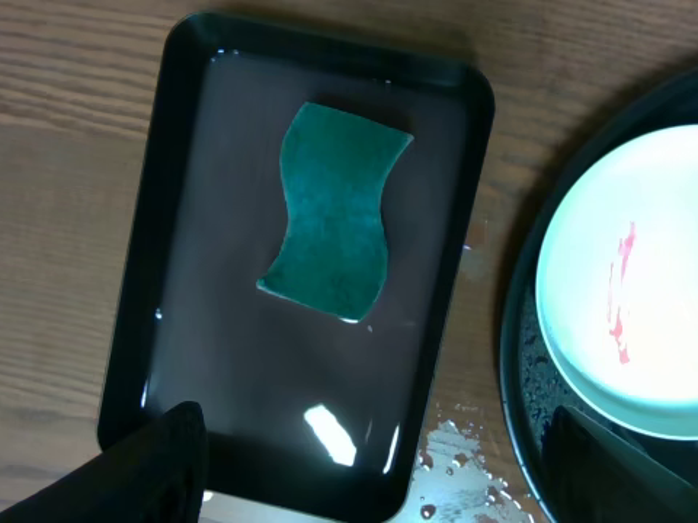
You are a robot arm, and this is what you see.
pixel (x=233, y=438) camera depth (centimeters):
31.7
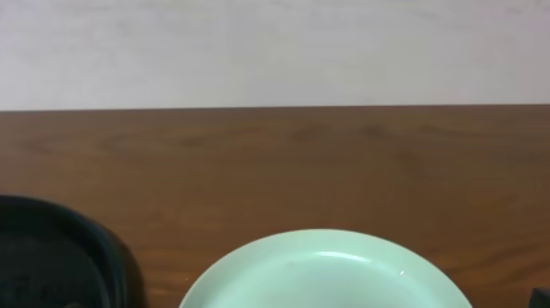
pixel (x=297, y=62) camera depth (centimeters):
60.0
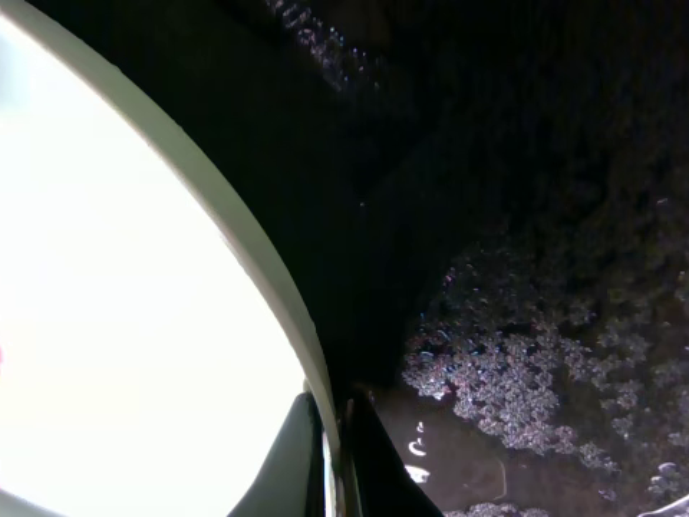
pixel (x=678, y=421) camera depth (centimeters):
8.4
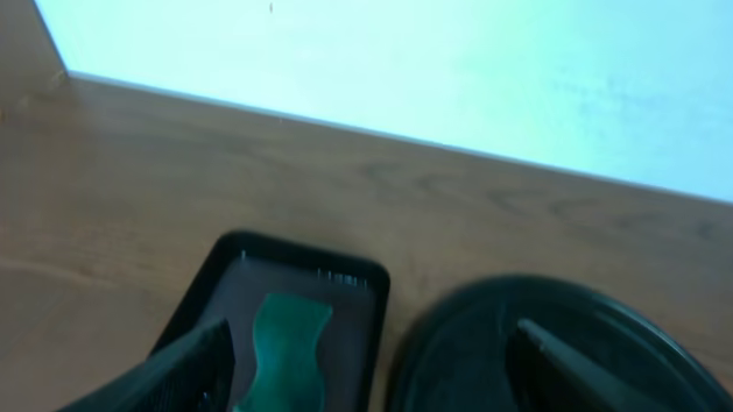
pixel (x=424, y=386) camera depth (centimeters):
35.4
